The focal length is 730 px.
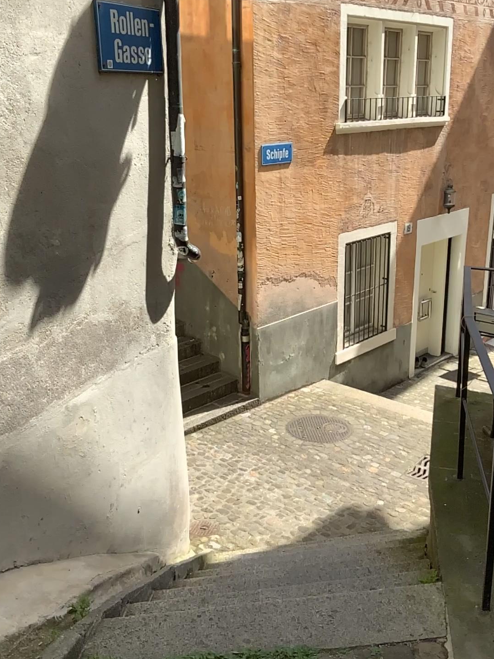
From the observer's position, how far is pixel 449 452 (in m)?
4.21

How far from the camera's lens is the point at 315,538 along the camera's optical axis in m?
4.51

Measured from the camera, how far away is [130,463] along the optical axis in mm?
4007

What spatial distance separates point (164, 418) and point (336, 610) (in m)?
1.72

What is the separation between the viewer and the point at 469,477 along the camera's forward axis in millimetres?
4047

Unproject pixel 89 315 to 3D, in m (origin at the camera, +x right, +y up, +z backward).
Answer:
(-0.76, 0.07, -3.53)

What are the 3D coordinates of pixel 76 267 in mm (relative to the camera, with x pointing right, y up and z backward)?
(-781, 281, -3348)

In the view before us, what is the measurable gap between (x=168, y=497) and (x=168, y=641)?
5.31ft

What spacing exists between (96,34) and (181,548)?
2930mm

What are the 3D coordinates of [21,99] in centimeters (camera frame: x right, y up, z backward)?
(-89, 91, -289)

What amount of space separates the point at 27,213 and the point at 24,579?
62.1 inches

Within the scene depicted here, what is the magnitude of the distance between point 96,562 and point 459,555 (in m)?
1.73

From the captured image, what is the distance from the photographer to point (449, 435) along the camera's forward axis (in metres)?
4.35

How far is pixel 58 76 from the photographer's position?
306 cm

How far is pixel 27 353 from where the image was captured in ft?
10.3

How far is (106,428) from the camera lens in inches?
149

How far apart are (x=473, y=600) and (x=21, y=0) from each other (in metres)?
3.00

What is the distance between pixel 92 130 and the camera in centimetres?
332
